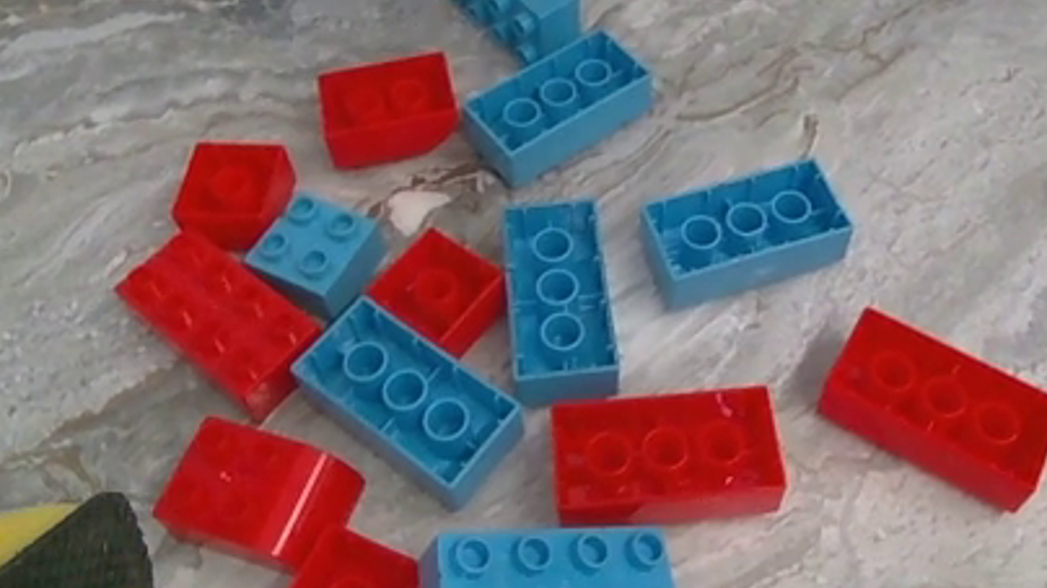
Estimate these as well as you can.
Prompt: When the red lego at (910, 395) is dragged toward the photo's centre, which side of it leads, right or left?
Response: Left

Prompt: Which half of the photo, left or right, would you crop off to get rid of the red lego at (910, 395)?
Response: Right

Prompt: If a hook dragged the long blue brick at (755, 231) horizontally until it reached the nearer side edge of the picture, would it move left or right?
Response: Right

